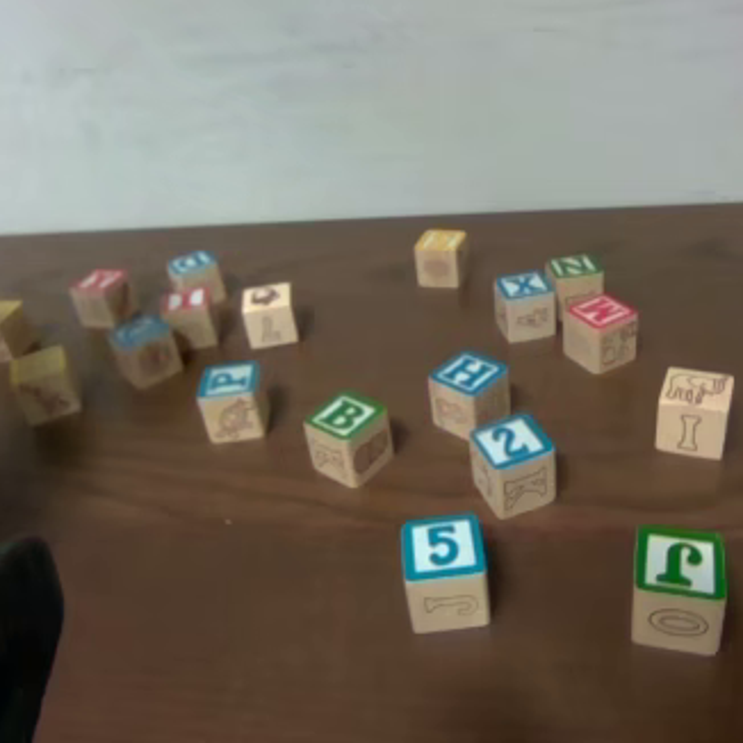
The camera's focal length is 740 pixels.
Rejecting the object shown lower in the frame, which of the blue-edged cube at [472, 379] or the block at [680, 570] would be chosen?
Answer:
The blue-edged cube.
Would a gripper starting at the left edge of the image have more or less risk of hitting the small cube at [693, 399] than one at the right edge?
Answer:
Less.
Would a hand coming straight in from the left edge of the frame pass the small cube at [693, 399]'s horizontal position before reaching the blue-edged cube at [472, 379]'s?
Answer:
No.
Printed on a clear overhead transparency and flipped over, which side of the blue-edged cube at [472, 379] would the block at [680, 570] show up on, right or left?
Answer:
Left.
